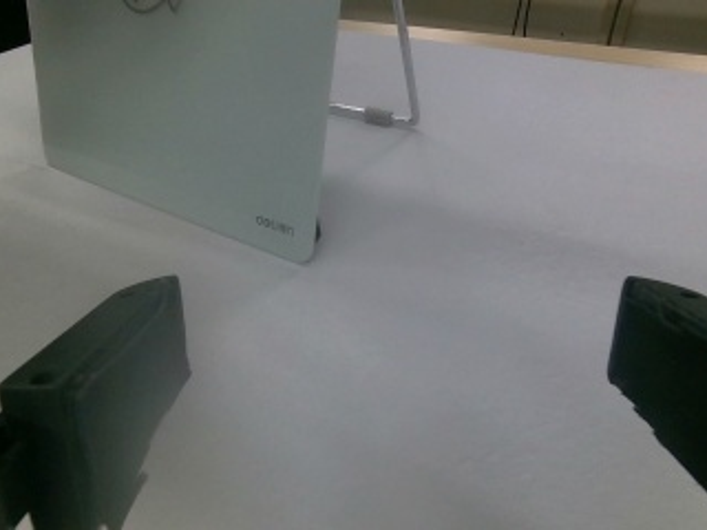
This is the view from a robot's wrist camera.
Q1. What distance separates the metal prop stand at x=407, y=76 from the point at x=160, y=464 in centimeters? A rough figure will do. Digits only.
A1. 24

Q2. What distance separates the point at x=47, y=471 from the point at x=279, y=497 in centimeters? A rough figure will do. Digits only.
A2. 9

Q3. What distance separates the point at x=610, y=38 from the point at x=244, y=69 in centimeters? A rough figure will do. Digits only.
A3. 133

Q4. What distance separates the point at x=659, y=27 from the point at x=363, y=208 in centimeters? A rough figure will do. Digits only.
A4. 129

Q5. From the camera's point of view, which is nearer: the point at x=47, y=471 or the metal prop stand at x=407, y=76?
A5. point at x=47, y=471

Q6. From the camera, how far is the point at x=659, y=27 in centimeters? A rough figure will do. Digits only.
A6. 116

